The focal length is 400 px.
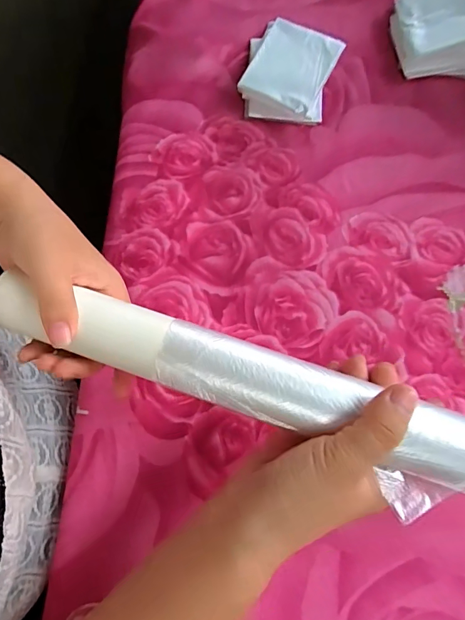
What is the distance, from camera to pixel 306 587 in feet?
0.911

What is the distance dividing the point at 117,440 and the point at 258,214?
0.722 feet

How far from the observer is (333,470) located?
0.628 feet

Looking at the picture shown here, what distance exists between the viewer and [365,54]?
405mm

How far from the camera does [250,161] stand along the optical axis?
36.8 centimetres

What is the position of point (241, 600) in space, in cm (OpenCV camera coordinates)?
(0.4, 14.7, 18.8)

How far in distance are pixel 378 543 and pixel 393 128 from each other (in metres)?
0.342

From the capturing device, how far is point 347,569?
0.285 m

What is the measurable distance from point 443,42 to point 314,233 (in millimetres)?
190

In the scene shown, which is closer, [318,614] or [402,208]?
[318,614]

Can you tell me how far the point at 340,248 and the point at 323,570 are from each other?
251mm

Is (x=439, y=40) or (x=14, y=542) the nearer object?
(x=14, y=542)

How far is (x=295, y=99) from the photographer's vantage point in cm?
36.6

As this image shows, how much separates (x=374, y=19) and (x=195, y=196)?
234 millimetres

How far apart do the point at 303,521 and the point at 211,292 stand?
19.1cm

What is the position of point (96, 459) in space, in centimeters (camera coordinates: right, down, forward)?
(-10.6, 11.7, 28.8)

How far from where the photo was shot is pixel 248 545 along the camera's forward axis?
7.44 inches

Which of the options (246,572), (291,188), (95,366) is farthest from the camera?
(291,188)

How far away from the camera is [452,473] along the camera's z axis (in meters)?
0.206

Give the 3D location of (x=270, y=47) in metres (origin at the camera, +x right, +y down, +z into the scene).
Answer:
(0.027, -0.216, 0.371)

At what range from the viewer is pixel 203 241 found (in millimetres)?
346

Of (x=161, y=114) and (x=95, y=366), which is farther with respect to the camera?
(x=161, y=114)

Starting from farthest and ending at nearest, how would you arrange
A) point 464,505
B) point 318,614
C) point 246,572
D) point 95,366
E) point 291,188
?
point 291,188, point 464,505, point 318,614, point 95,366, point 246,572
